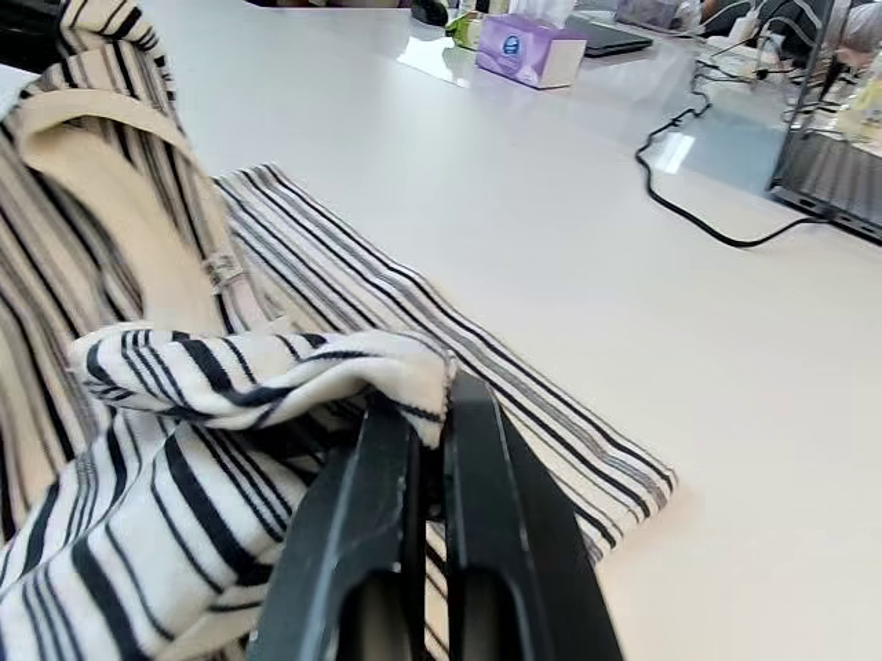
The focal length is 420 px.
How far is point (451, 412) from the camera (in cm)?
7.2
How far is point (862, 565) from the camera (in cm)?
17.6
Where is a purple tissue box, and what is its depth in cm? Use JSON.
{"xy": [532, 48], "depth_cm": 58.5}
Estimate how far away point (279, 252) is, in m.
0.261
